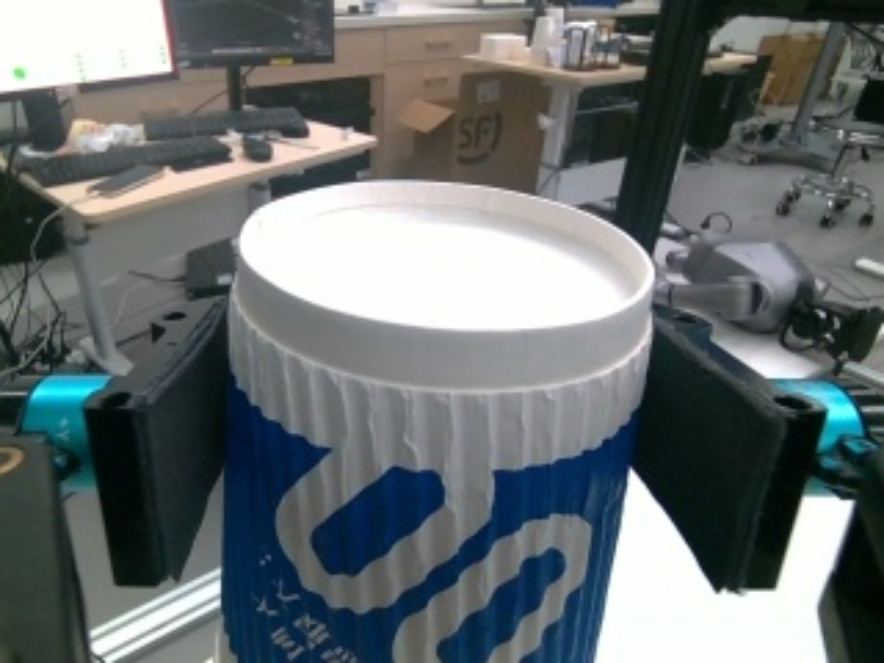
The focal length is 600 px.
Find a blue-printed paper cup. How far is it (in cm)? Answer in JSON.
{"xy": [443, 319], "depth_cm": 6.9}
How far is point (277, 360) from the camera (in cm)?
7.4
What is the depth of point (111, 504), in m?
0.074
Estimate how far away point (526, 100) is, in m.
2.461
